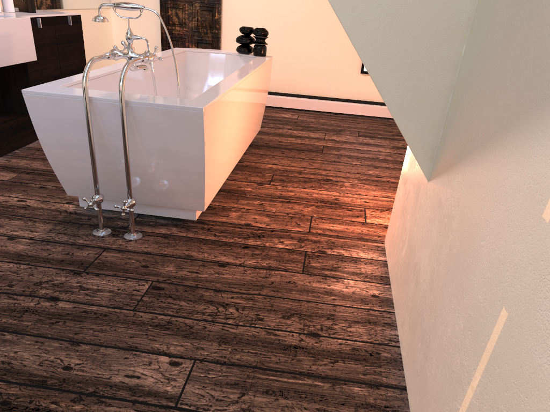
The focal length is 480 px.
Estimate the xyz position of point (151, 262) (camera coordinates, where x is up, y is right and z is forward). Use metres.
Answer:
(-0.17, -0.55, 2.11)

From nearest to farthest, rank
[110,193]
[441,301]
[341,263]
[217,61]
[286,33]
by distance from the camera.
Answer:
[441,301] → [341,263] → [110,193] → [217,61] → [286,33]

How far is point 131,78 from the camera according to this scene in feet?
9.54

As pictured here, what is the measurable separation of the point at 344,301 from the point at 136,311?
32.3 inches

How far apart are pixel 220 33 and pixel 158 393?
14.6 ft

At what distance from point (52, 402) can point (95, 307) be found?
45cm

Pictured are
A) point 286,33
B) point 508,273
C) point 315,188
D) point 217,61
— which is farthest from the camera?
point 286,33

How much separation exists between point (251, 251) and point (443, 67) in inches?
46.6

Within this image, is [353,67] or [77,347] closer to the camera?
[77,347]

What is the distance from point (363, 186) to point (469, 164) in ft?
6.43

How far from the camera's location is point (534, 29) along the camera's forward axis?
936 mm

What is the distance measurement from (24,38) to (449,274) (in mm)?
3117

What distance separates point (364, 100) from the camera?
523cm

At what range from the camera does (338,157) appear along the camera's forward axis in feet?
12.2

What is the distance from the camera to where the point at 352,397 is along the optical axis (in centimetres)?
149

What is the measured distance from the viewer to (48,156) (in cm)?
227

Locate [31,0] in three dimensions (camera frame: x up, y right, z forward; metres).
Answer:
(1.65, -1.78, 3.49)

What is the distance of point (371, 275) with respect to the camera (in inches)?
84.3

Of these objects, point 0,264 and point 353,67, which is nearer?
point 0,264

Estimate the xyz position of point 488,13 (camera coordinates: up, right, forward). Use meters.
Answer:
(0.56, 0.56, 1.26)

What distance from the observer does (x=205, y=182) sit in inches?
88.7

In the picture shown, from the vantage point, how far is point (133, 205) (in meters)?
2.21

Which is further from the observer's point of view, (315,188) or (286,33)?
(286,33)
